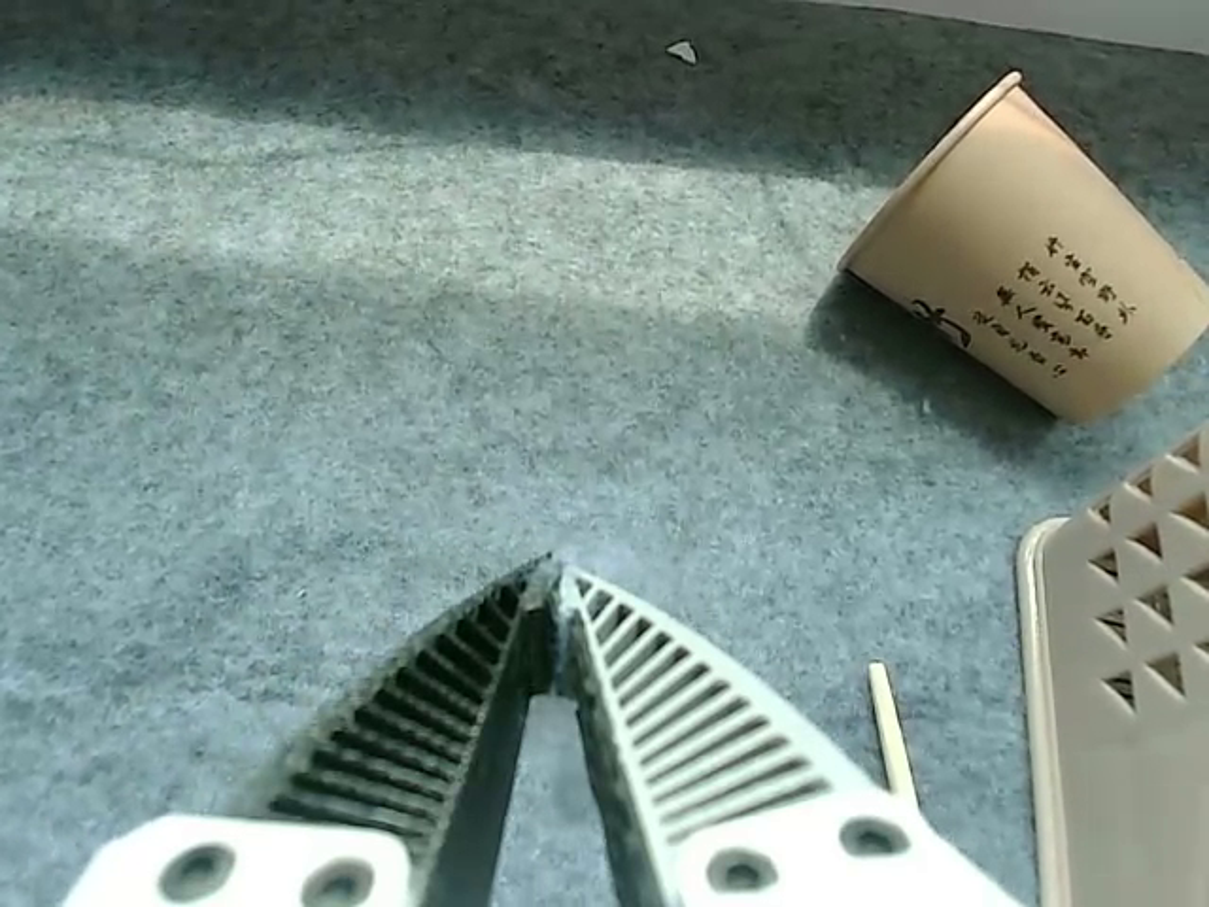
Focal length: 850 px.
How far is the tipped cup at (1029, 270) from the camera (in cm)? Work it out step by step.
True span ≈ 8.8 cm
Edge pixels: (921, 162), (1146, 388)
Span in pixels = sqrt((1146 - 921)^2 + (388 - 162)^2) = 319 px
Depth = focal length * true span / span in pixels = 850 * 8.8 / 319 = 23.4 cm
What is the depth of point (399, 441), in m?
0.23
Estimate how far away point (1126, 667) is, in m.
0.19
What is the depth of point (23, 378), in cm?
22.9
